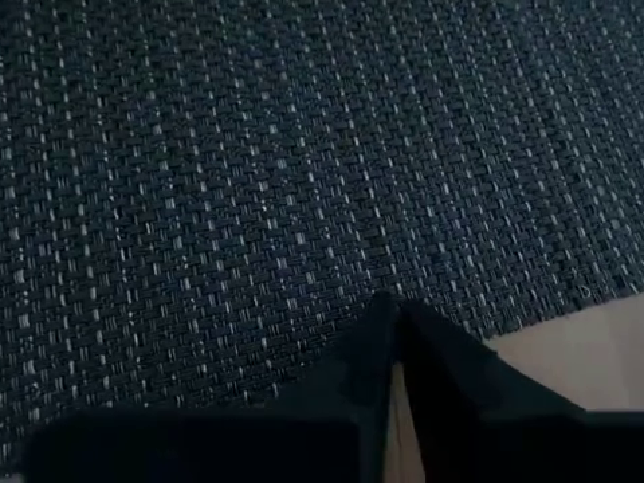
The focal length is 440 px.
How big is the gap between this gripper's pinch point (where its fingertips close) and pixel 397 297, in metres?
0.007

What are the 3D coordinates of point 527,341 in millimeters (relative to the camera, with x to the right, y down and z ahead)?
(52, 25, 107)

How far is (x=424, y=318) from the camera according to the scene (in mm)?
89

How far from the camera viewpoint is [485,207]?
0.371 ft

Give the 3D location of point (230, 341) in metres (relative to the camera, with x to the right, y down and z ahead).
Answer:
(-0.021, 0.023, 0.102)

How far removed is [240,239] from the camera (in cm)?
10.7

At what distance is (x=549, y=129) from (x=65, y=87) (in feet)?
0.427

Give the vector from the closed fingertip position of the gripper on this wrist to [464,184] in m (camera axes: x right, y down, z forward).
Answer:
(0.020, -0.034, 0.006)

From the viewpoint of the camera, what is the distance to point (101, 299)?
10.2 cm

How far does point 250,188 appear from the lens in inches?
4.35

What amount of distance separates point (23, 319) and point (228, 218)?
5.0 centimetres

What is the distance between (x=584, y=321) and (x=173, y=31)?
5.24 inches

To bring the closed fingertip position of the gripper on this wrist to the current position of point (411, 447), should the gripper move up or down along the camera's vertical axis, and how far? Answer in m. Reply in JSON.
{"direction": "down", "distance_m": 0.027}

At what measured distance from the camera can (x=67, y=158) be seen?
11.0 cm

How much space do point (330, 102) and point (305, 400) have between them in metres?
0.082

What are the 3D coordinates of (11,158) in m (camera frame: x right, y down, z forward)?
(-0.075, -0.020, 0.110)

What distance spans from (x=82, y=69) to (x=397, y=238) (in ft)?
0.301

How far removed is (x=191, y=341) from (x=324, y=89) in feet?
0.237

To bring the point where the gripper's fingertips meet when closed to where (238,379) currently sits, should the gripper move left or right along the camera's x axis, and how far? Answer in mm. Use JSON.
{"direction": "left", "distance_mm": 37}

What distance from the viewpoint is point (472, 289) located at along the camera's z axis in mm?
108

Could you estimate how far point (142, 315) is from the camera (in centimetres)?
10.2

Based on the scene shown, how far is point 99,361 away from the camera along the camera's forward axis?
0.099 m
